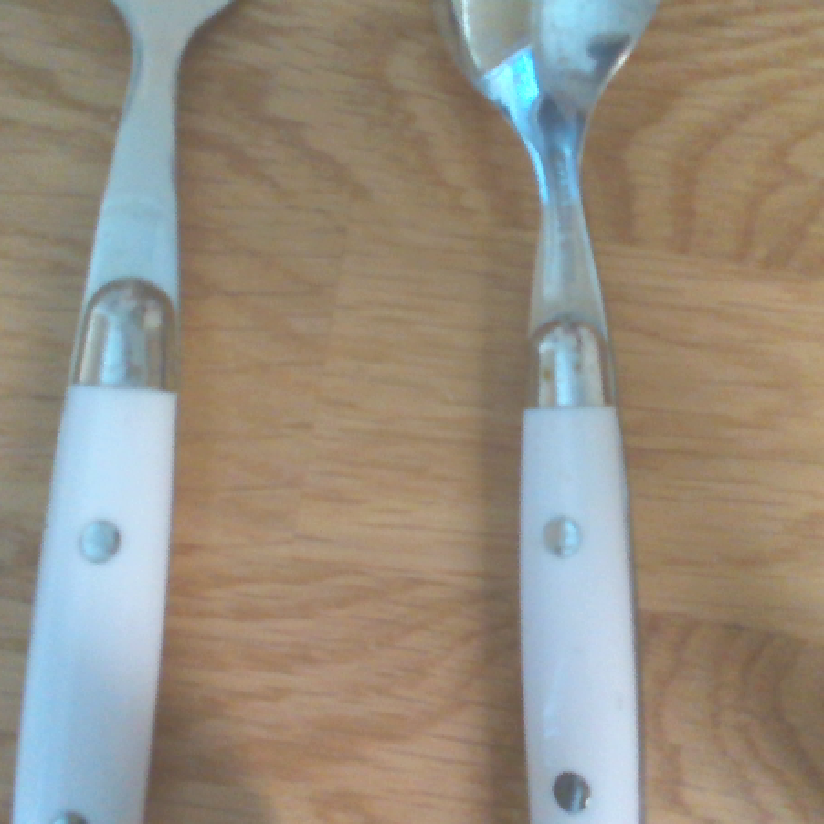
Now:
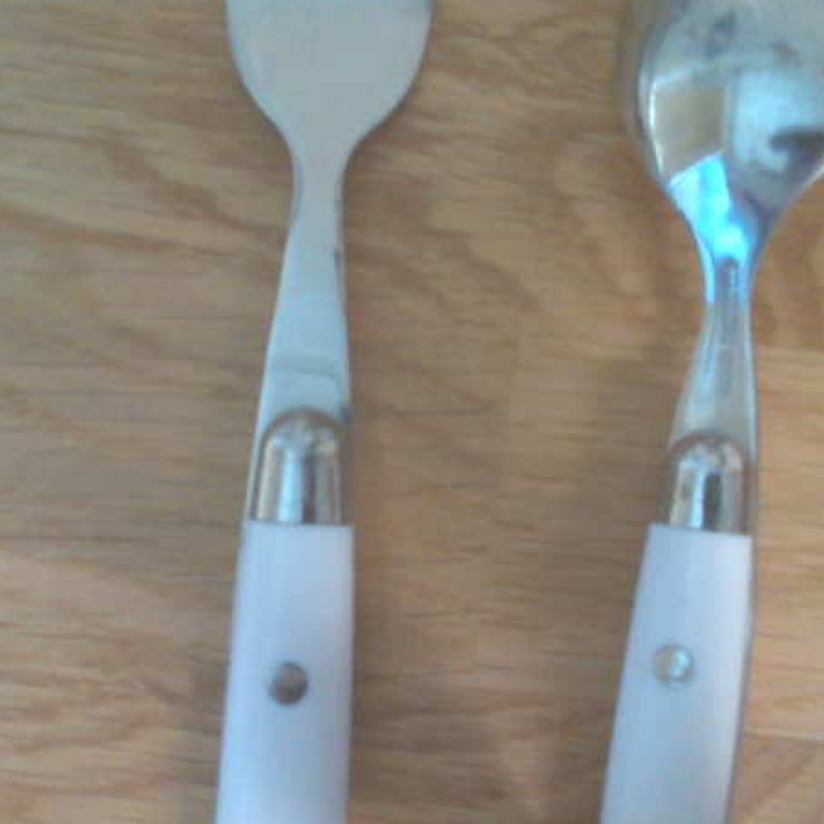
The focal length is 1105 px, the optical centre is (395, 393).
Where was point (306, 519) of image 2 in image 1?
[127, 383]
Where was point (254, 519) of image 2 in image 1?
[77, 383]
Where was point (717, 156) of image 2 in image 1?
[526, 52]
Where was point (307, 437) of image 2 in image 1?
[132, 305]
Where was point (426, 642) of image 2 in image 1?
[251, 513]
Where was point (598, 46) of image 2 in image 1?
out of view
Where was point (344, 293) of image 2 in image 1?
[175, 171]
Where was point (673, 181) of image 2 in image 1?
[488, 76]
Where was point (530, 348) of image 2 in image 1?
[358, 235]
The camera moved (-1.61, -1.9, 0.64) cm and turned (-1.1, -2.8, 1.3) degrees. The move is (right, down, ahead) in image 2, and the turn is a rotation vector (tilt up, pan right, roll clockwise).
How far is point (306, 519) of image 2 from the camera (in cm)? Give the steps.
In image 1: (127, 383)
Lens distortion: small
Without the rotation = (127, 383) rotated by (1.1, 2.8, -1.3) degrees = (183, 367)
Disparity in y = 367 − 519 = -152 px
Pixels from centre = 367 − 393 = -26 px
Depth = (focal length × move down − pixels from centre × move ahead) / disparity = (1105 × (-1.9) − (-26) × 0.64) / (-152) = (-2099.5 − (-16.64)) / (-152) = -2082.86 / (-152) = 13.7 cm
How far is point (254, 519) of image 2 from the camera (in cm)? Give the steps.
In image 1: (77, 383)
Lens distortion: small
Without the rotation = (77, 383) rotated by (1.1, 2.8, -1.3) degrees = (134, 369)
Disparity in y = 369 − 519 = -150 px
Pixels from centre = 369 − 393 = -24 px
Depth = (focal length × move down − pixels from centre × move ahead) / disparity = (1105 × (-1.9) − (-24) × 0.64) / (-150) = (-2099.5 − (-15.36)) / (-150) = -2084.14 / (-150) = 13.9 cm
